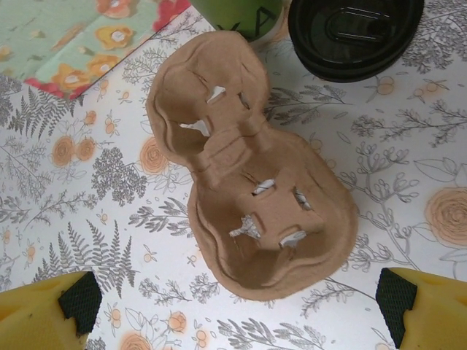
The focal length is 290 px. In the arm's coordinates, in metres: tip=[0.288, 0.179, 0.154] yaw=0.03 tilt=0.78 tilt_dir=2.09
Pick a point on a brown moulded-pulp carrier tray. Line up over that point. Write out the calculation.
Brown moulded-pulp carrier tray: pixel (248, 189)
Where the gripper would land: (302, 262)
Offset right in the picture ≈ -0.047 m
Offset up in the picture ≈ 0.055 m
Picture right, in the arm's axes = (cos(yaw), sin(yaw)) = (cos(0.03), sin(0.03)) = (1.000, 0.030)
Picture up, in the arm's axes = (-sin(yaw), cos(yaw)) = (-0.030, 1.000)
Move = offset right * picture right + offset up * picture up = -0.047 * (1.000, 0.030) + 0.055 * (-0.030, 1.000) = (-0.049, 0.054) m
Goal = tip + move = (0.288, 0.179) + (-0.049, 0.054) = (0.239, 0.233) m
Distance to move = sqrt((-0.049)^2 + 0.054^2) = 0.073 m
Lined up before the move (within 0.02 m)? 0.073 >= 0.02, so no
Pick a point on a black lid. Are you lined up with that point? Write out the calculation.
Black lid: pixel (353, 33)
Where the gripper would land: (302, 262)
Offset right in the picture ≈ 0.046 m
Offset up in the picture ≈ 0.165 m
Picture right, in the arm's axes = (cos(yaw), sin(yaw)) = (cos(0.03), sin(0.03)) = (1.000, 0.030)
Picture up, in the arm's axes = (-sin(yaw), cos(yaw)) = (-0.030, 1.000)
Move = offset right * picture right + offset up * picture up = 0.046 * (1.000, 0.030) + 0.165 * (-0.030, 1.000) = (0.041, 0.166) m
Goal = tip + move = (0.288, 0.179) + (0.041, 0.166) = (0.329, 0.345) m
Distance to move = sqrt(0.041^2 + 0.166^2) = 0.171 m
Lined up (within 0.02 m)? 0.171 >= 0.02, so no
